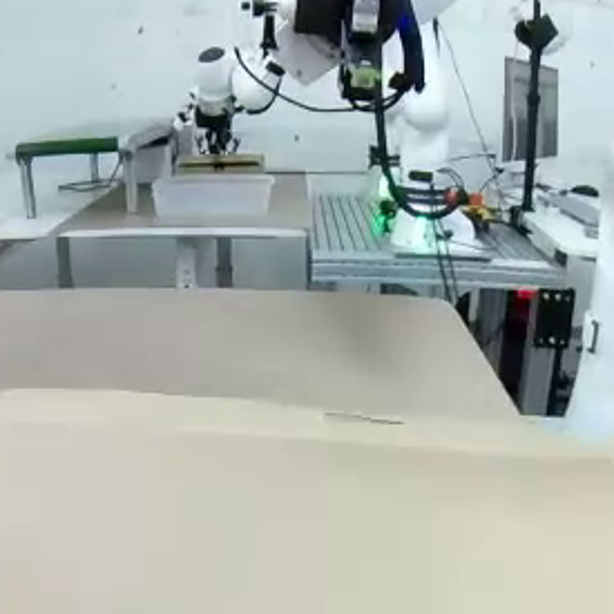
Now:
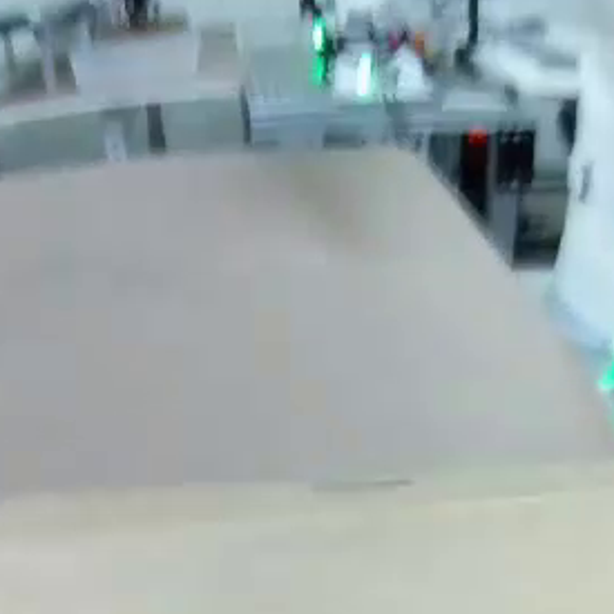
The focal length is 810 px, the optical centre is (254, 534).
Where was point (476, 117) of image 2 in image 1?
[522, 274]
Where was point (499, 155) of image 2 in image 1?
[539, 311]
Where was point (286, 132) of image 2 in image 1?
[346, 281]
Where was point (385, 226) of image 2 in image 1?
[411, 362]
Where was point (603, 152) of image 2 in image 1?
[611, 308]
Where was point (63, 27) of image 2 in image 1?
[148, 152]
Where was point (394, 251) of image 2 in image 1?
[415, 382]
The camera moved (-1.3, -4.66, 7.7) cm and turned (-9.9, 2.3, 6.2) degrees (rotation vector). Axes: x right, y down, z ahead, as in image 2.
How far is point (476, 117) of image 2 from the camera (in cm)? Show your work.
In image 1: (522, 274)
Lens distortion: too large to triangulate
Estimated depth ≈ 149.6 cm
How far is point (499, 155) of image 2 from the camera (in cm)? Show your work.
In image 1: (539, 311)
Lens distortion: too large to triangulate
Estimated depth ≈ 164.7 cm
